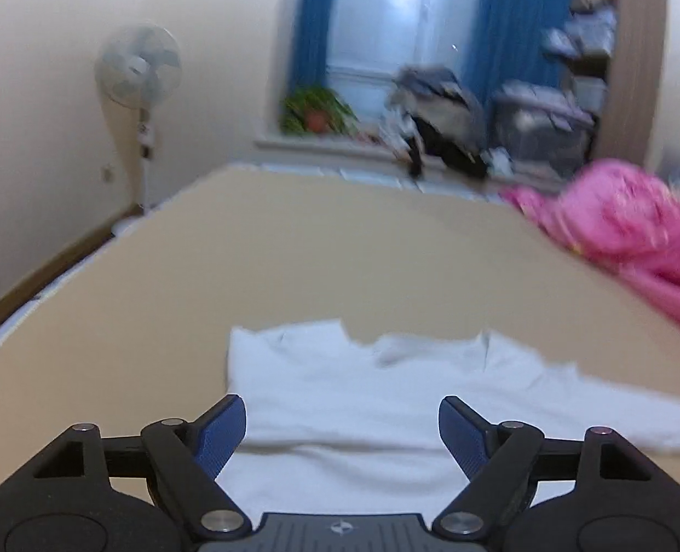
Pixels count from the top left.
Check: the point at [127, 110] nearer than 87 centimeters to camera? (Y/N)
N

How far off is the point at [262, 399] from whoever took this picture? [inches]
Approximately 16.4 inches.

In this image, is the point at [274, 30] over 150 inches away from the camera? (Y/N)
N

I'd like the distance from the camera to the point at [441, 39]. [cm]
The point at [441, 39] sits about 243.5 centimeters away.

